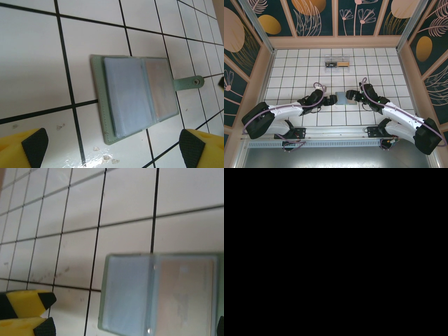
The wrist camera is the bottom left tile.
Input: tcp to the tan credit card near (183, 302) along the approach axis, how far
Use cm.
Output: I'd say 6.7 centimetres.
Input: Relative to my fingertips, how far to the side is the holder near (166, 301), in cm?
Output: 3.4 centimetres right or so.
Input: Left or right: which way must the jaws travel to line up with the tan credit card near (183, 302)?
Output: Going by the photo, right.
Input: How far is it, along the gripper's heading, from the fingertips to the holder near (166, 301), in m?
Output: The holder near (166, 301): 0.075 metres.
